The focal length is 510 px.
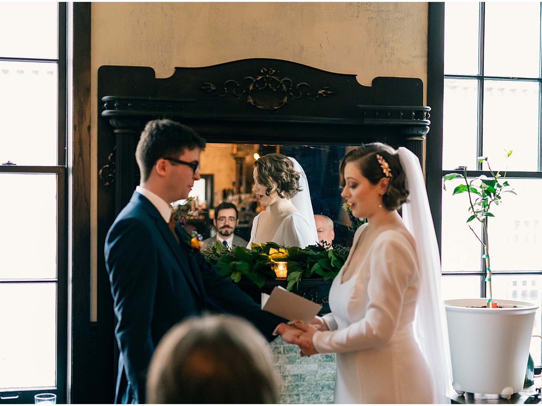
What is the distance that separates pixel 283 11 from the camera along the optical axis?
118 inches

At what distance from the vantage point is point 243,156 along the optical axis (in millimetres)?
2917

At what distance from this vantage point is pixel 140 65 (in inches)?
113

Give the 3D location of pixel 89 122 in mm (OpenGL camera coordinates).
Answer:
(-1005, 447, -2828)

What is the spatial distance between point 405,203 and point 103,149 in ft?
5.48

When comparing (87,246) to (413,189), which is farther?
(87,246)

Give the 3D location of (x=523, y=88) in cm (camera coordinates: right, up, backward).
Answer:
(171, 78, -344)

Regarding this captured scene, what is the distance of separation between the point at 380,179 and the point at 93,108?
1.67 m

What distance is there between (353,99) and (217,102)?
81cm

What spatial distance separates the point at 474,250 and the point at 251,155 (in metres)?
1.68

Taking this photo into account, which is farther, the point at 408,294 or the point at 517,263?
the point at 517,263

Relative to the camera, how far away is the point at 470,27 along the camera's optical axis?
337 centimetres

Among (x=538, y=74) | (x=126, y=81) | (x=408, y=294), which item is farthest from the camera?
(x=538, y=74)

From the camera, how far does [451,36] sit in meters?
3.35

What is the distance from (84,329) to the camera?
9.32 feet

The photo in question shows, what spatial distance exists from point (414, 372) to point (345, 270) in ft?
1.59

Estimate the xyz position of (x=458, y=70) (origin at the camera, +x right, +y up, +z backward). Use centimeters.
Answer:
(124, 88, -337)

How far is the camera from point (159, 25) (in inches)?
114

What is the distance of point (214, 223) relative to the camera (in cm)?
285

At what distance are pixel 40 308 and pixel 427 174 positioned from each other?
2460mm

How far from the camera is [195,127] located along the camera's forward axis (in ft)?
9.43

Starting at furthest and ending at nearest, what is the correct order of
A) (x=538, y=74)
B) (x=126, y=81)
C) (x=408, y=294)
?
(x=538, y=74) → (x=126, y=81) → (x=408, y=294)

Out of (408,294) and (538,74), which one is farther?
(538,74)
